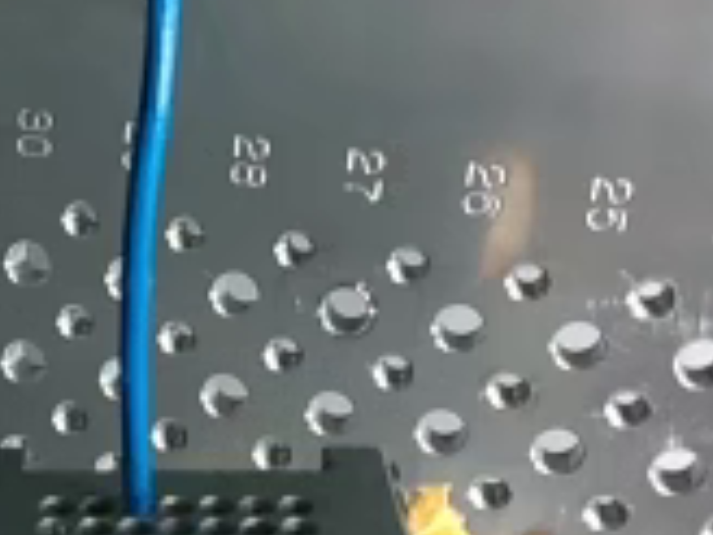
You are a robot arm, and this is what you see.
> What is the true 3D distance from the surface at [67, 197] to the surface at [449, 145]?
The vector from the surface at [67, 197] to the surface at [449, 145] has a length of 69 millimetres.
> What's the camera's distance to the surface at [67, 197]?
The camera's distance to the surface at [67, 197] comes out to 236 millimetres.
> Could you estimate how far the surface at [497, 489] is from the camera?
The distance between the lens and the surface at [497, 489] is 245 millimetres.
